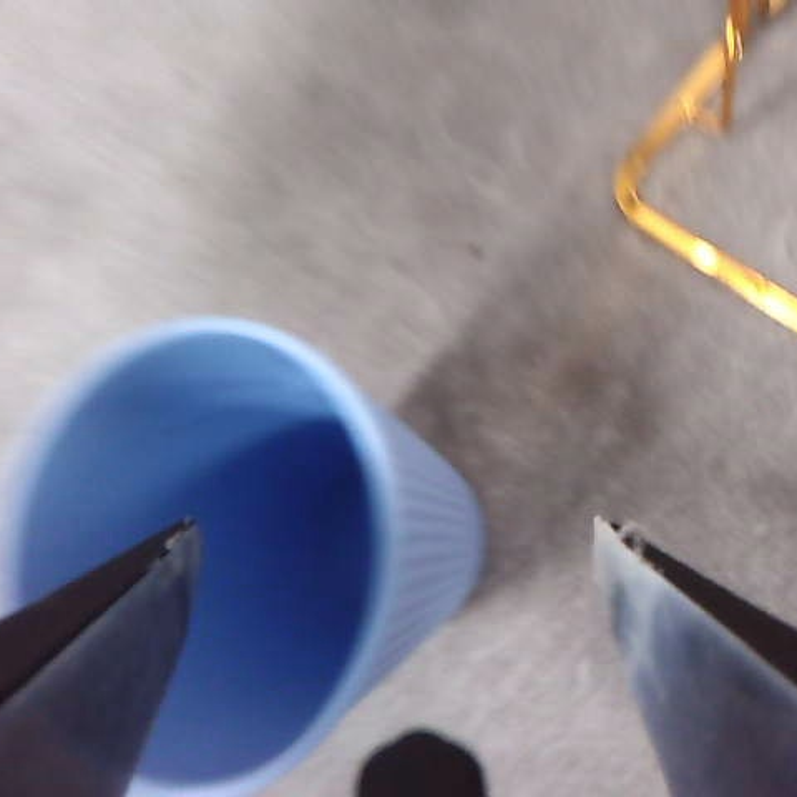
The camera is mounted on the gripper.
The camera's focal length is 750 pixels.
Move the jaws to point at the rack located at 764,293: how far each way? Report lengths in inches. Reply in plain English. 3.8 inches to the right and 0.9 inches up, then it's aligned.
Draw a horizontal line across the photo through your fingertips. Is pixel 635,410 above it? Yes.
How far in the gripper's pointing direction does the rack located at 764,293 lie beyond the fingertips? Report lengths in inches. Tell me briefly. 3.9 inches more.
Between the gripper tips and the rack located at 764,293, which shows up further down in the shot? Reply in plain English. In the shot, the gripper tips appear further down.
